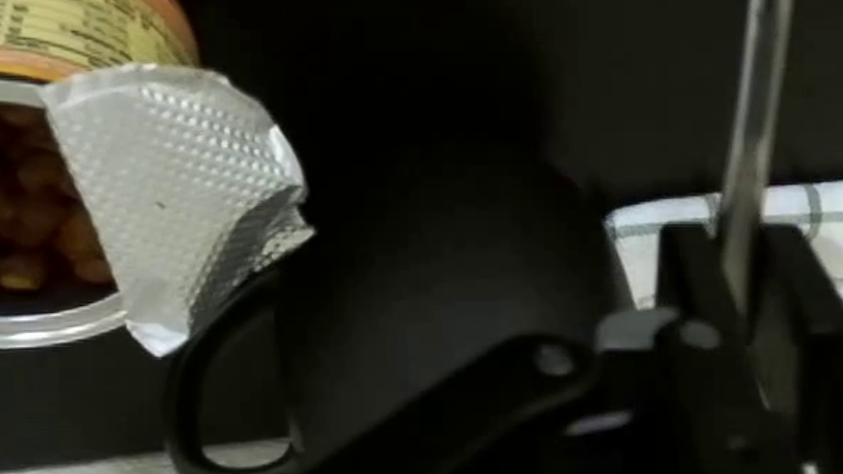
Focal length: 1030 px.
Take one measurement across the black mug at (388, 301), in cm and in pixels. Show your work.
True span: about 13.3 cm
Edge pixels: (164, 409), (589, 206)
Apparent span = sqrt((589 - 164)^2 + (409 - 206)^2) = 471 px
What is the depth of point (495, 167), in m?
0.293
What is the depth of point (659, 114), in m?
0.337
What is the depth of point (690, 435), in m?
0.100
